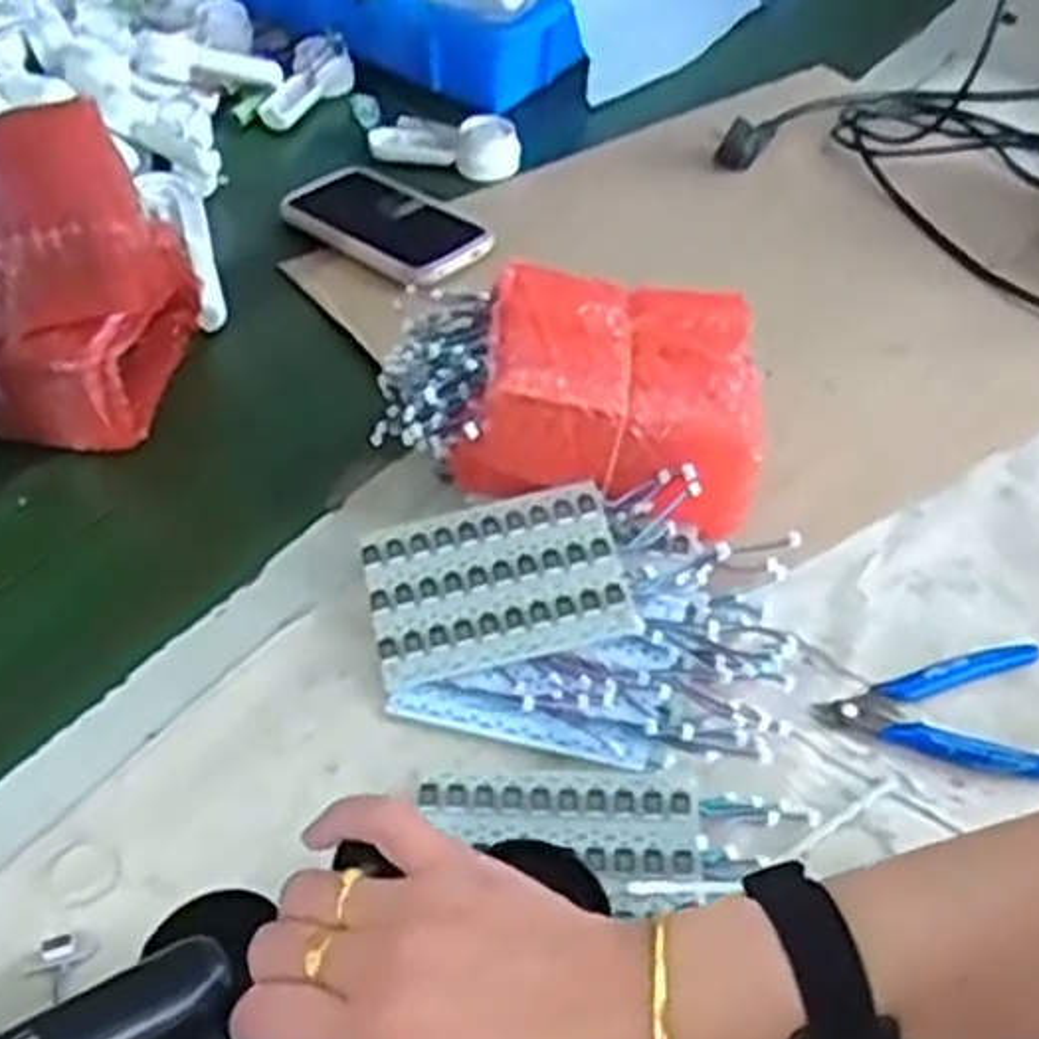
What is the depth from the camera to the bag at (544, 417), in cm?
66.9
